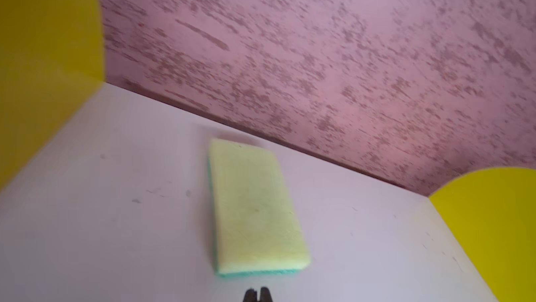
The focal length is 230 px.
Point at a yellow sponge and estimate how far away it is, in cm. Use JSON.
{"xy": [254, 206], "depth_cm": 18.2}
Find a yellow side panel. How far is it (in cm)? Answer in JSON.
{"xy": [9, 77], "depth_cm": 12.0}
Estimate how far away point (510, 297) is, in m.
0.262
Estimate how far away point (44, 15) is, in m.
0.133
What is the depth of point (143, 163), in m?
0.189
